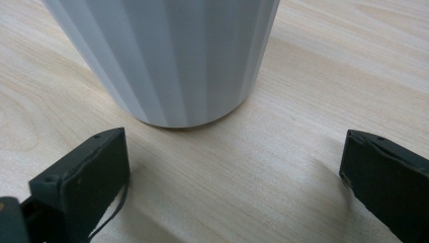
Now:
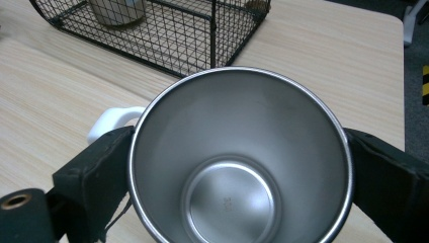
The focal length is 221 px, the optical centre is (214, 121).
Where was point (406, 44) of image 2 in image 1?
out of view
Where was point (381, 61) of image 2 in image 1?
out of view
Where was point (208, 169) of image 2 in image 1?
out of view
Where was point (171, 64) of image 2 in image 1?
out of view
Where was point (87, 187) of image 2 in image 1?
on the gripper
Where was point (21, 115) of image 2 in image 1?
out of view
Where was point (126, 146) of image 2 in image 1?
on the gripper
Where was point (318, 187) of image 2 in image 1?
out of view
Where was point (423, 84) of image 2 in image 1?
out of view
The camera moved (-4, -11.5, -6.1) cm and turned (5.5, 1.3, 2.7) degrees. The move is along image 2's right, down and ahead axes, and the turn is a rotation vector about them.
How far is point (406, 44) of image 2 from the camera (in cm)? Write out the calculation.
Same point in image 1: out of view, so can't triangulate
Depth by eye ~ 138.2 cm
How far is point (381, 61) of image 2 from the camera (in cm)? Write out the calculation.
Same point in image 1: out of view, so can't triangulate
Depth by eye ~ 32.8 cm
